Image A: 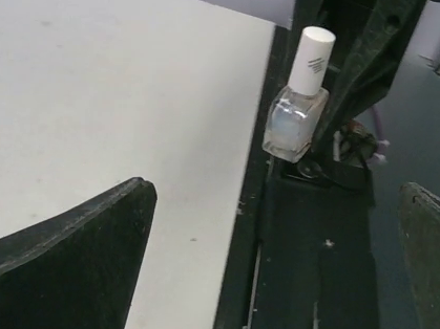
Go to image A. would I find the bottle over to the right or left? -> right
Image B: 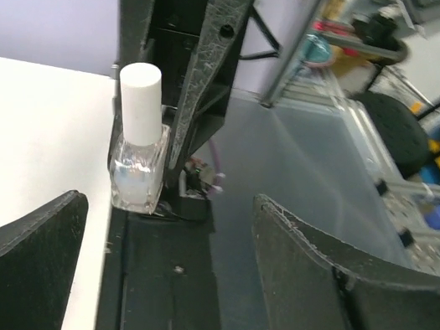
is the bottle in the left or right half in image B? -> left
